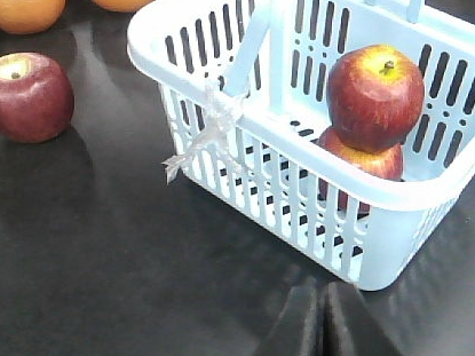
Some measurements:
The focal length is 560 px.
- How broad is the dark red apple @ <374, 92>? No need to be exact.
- 0.07 meters
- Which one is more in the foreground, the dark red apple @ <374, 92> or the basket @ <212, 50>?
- the dark red apple
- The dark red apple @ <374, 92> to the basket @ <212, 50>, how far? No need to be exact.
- 0.17 meters
